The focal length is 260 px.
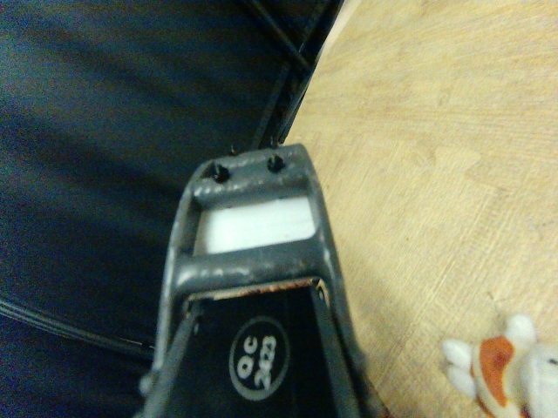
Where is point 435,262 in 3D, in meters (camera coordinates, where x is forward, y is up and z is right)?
(0.191, -0.051, 0.136)

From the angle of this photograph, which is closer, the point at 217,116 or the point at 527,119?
the point at 527,119

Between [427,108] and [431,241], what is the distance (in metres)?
0.150

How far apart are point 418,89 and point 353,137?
0.106 metres

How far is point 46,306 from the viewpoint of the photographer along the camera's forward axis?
0.576m

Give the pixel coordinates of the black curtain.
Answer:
[104,131]

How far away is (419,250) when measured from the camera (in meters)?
0.207

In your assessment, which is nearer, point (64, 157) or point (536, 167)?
point (536, 167)

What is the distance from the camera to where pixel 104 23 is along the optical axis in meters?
0.563

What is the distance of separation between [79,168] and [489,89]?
0.718 meters

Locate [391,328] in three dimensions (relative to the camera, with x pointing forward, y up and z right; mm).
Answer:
(204, -108, 109)

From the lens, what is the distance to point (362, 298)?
0.246 m

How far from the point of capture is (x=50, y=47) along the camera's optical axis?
53.6 cm

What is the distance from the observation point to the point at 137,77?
608 mm

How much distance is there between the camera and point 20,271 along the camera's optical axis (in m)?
0.556

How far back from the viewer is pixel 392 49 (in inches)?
14.85

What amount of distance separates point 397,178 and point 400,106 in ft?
0.345

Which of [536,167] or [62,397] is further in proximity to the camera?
[62,397]
